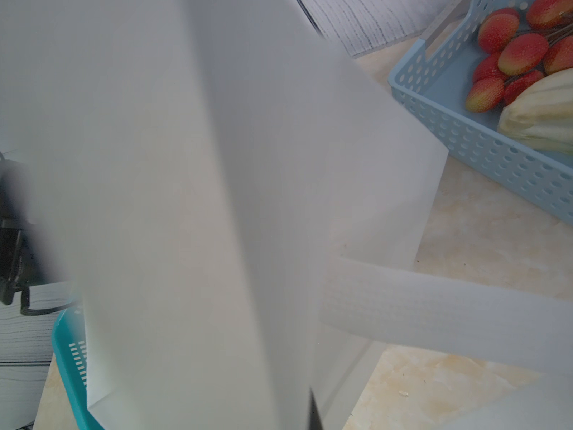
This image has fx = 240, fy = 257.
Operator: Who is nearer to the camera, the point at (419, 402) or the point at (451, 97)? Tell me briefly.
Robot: The point at (419, 402), I think.
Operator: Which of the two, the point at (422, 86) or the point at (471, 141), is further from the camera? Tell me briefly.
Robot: I think the point at (422, 86).
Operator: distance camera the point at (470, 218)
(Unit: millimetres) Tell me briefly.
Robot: The camera is 299 mm from the point at (470, 218).
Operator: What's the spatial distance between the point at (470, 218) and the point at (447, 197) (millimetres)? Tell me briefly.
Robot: Just about 34 mm.
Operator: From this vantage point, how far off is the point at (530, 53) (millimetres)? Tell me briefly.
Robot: I'd estimate 272 mm.
